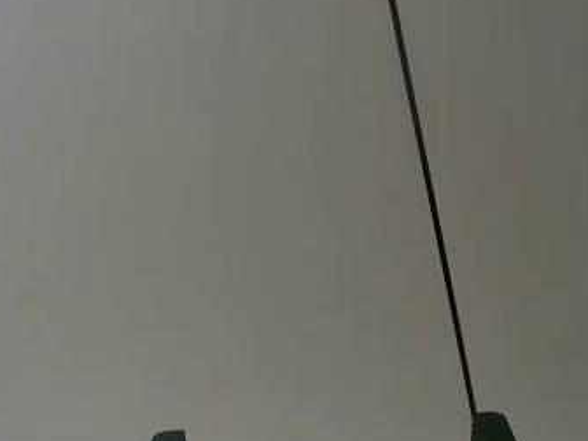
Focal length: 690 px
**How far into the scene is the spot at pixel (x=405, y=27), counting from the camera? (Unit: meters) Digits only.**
0.417

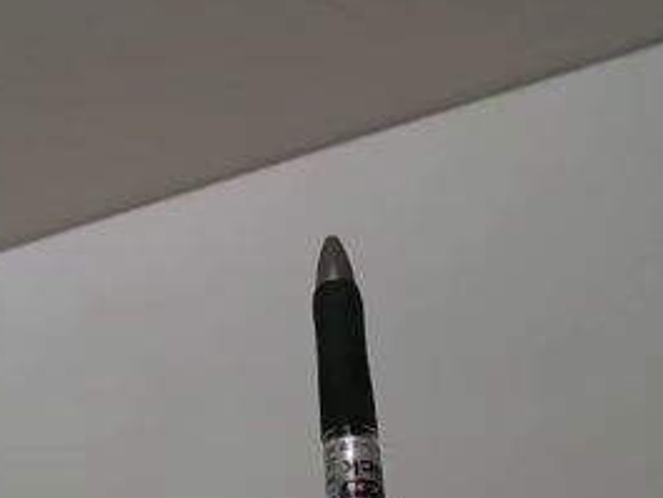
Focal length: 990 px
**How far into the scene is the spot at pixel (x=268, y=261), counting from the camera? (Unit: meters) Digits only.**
0.407

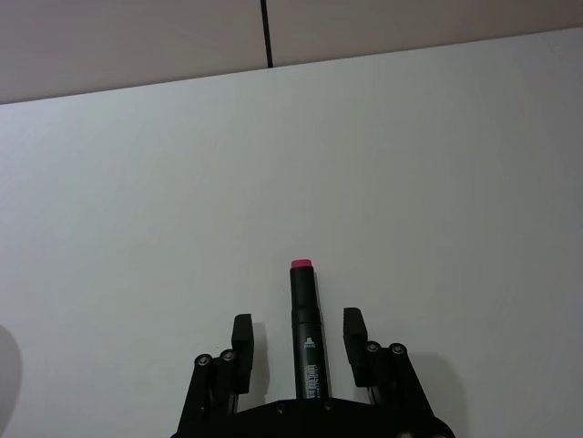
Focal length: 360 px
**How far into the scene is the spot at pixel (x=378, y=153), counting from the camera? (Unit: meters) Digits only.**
0.264

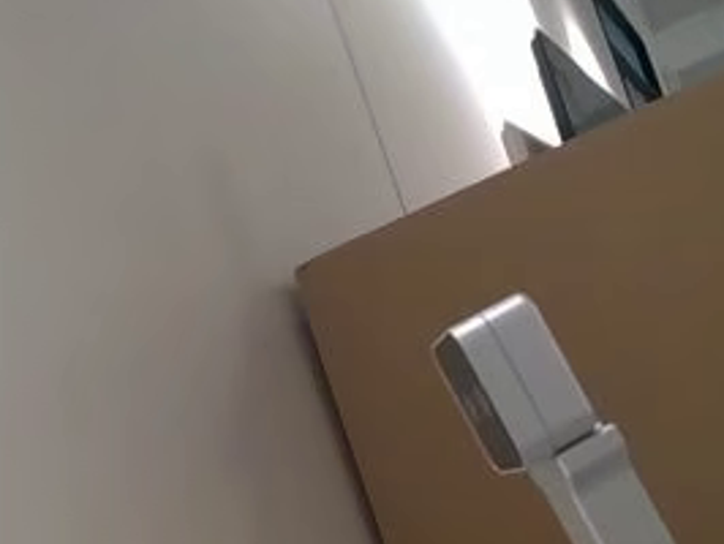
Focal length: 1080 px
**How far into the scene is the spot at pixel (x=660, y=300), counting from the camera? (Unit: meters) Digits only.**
0.923

